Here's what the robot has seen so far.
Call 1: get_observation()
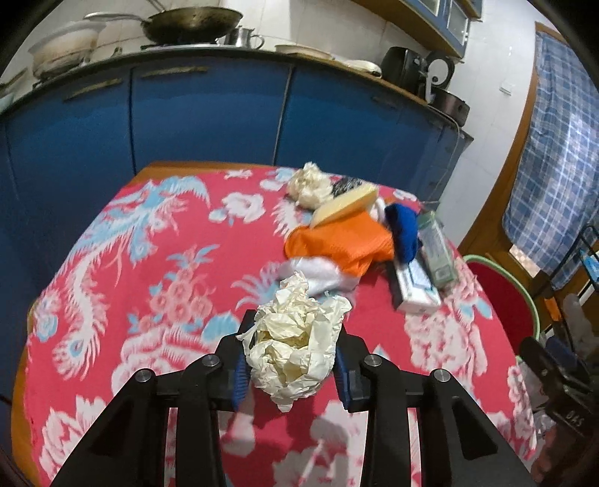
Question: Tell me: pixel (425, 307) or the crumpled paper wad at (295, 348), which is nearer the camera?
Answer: The crumpled paper wad at (295, 348).

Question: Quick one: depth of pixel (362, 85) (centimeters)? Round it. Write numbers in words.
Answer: Fifty-five centimetres.

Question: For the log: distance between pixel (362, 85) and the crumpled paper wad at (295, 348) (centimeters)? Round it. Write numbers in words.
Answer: Seventy-five centimetres.

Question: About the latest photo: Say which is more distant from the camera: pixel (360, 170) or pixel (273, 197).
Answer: Pixel (360, 170).

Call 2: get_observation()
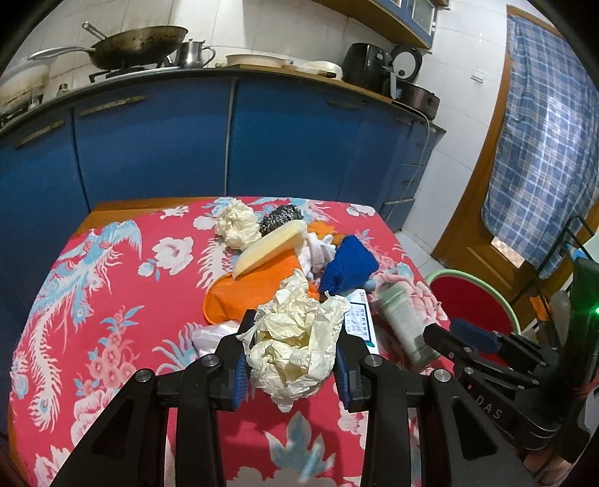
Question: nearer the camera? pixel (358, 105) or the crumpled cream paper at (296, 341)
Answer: The crumpled cream paper at (296, 341).

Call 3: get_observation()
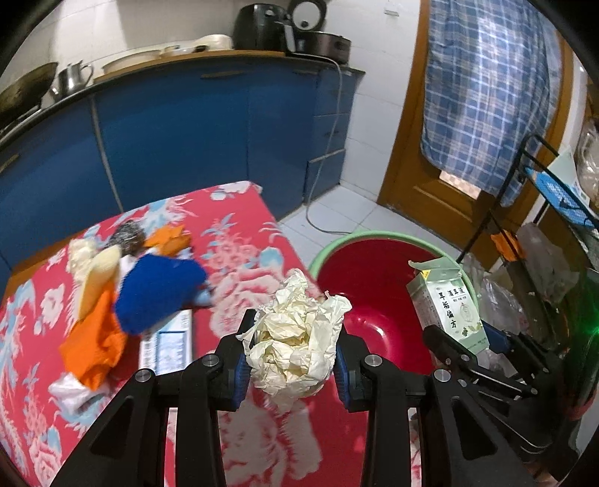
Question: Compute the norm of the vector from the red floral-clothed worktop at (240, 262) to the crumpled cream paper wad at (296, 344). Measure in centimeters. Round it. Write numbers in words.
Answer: Eighteen centimetres.

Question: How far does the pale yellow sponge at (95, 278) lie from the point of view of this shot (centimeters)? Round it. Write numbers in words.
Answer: Fifteen centimetres.

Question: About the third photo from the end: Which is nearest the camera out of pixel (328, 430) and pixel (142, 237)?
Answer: Pixel (328, 430).

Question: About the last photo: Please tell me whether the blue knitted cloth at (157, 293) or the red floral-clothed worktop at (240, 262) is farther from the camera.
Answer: The red floral-clothed worktop.

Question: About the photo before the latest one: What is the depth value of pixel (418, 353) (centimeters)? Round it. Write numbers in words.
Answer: Nineteen centimetres.

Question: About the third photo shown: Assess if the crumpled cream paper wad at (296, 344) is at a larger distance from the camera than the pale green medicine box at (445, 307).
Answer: No.

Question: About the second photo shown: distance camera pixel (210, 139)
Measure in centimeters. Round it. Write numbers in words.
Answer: Forty-eight centimetres.

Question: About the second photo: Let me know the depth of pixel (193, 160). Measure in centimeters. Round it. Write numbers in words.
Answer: Forty-nine centimetres.

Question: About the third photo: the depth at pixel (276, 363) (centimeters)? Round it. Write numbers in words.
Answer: Eight centimetres.

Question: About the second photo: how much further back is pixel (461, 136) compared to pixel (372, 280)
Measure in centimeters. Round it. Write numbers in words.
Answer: Sixty-nine centimetres.

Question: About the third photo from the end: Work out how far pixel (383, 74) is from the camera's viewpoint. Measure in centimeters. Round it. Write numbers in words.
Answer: Eighty-three centimetres.

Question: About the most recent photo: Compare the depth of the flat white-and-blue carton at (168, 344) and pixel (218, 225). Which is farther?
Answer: Pixel (218, 225).

